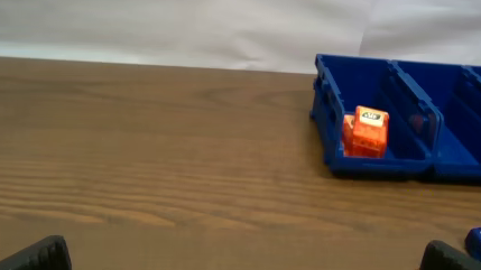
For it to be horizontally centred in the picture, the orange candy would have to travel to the left.
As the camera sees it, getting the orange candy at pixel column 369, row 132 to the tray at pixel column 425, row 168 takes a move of 0.054 m right, 0.037 m down and 0.013 m back.
